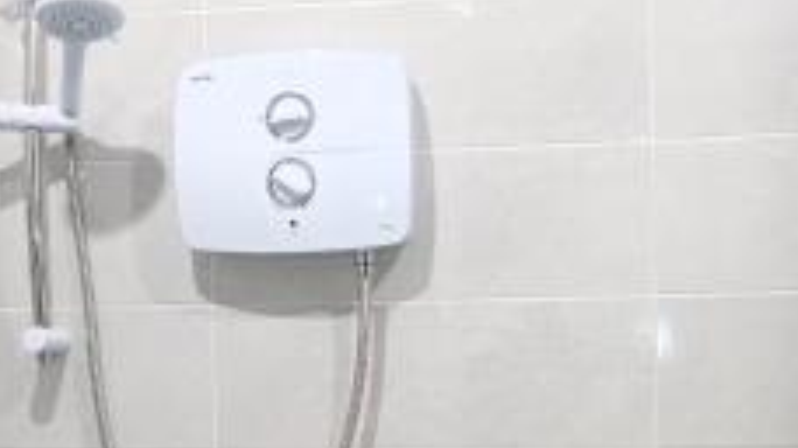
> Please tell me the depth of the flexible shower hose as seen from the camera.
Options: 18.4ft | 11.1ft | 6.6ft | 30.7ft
6.6ft
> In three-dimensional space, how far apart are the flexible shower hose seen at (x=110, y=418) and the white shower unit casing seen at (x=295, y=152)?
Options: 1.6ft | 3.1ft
1.6ft
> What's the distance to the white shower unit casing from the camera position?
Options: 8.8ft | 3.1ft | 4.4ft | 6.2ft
6.2ft
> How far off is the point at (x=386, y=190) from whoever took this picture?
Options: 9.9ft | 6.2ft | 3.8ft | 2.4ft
6.2ft
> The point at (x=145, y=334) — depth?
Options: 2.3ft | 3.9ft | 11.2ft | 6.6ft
6.6ft
